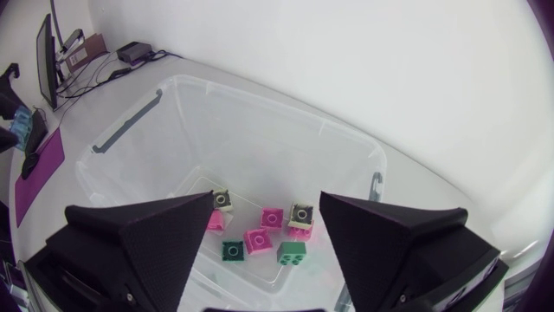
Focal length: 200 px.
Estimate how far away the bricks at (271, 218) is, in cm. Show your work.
Actual size ≈ 3.2 cm
Edge pixels: (260, 218), (282, 218)
Apparent size = 282 − 260 = 22 px
Distance = focal length × actual size ÷ apparent size = 200 × 3.2 ÷ 22 = 29.1 cm
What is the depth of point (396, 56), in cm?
29.7
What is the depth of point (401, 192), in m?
0.33
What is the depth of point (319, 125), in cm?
18.4
